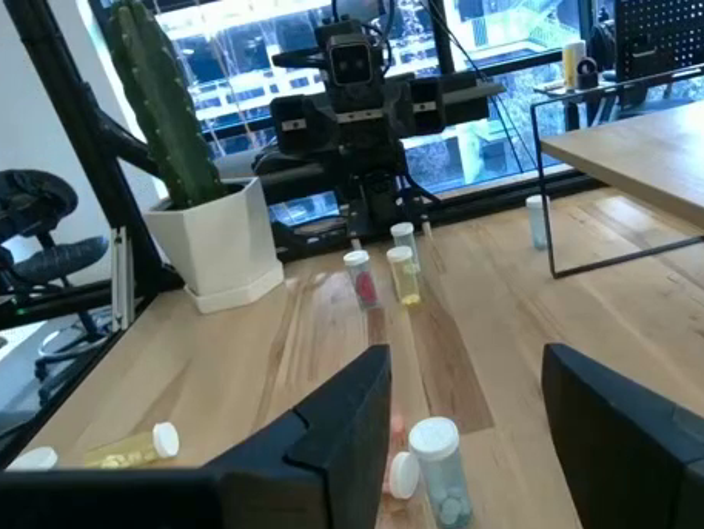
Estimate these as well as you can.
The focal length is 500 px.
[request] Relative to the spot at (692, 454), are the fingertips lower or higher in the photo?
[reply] higher
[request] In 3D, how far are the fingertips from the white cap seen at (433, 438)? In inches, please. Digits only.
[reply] 6.5
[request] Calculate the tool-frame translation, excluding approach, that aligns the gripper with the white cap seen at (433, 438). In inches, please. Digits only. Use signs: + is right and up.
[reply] (-0.3, -4.5)
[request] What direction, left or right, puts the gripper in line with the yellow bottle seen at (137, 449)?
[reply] left
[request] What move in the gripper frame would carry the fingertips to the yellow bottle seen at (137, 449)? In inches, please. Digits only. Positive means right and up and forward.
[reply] (-9.5, -8.3, 8.9)
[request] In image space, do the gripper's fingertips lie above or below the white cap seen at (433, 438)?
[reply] above
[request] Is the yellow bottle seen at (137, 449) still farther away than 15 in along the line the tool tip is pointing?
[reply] no
